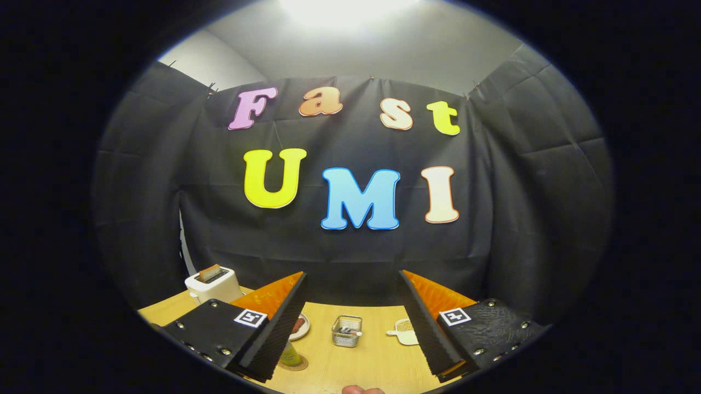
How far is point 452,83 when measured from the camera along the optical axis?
0.901 metres

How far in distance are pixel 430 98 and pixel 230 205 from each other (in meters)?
1.307

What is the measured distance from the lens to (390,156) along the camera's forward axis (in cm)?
78.0

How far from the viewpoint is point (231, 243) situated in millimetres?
722

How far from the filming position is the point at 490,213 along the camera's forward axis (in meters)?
0.717

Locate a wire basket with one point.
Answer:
(346, 331)

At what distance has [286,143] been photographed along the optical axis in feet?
2.549

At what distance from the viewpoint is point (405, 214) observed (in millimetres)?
750

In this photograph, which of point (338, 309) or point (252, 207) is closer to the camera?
point (338, 309)

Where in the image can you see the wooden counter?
[378,361]

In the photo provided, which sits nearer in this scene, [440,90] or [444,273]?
[444,273]

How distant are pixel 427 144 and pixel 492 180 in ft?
1.345

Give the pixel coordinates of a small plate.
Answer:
(300, 326)

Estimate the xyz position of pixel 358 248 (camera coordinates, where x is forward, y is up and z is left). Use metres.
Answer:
(0.736, -0.216, -0.015)

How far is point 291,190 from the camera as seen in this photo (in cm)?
75.3

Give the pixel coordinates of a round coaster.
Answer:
[300, 366]

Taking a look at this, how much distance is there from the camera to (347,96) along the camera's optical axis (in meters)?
0.813

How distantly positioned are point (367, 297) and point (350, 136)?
2.820 ft

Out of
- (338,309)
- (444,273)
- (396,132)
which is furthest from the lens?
(396,132)

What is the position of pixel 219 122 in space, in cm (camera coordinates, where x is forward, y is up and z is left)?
(77.9, 59.6, 86.9)

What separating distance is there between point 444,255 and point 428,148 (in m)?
0.594
